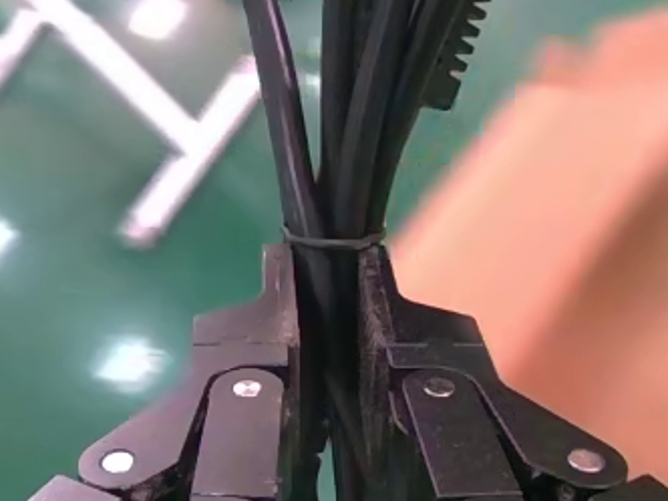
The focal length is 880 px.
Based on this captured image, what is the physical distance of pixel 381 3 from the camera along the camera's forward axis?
0.143 meters

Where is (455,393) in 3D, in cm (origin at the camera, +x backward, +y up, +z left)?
(-12.2, -2.0, -1.7)

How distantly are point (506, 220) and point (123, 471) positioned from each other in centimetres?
45.1

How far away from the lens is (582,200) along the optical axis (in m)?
0.499

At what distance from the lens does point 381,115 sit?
0.149 metres

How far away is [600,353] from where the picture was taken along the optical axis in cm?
48.4

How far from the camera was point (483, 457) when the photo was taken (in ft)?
0.349

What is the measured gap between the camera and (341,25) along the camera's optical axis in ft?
0.487

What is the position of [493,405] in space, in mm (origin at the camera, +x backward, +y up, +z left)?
(-121, -21, -22)

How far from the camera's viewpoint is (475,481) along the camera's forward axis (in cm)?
10.2

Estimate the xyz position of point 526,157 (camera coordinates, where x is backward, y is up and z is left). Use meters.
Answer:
(-0.560, 0.058, -0.119)

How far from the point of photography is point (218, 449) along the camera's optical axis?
10.5 centimetres

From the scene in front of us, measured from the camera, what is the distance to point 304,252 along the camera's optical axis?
15.5cm
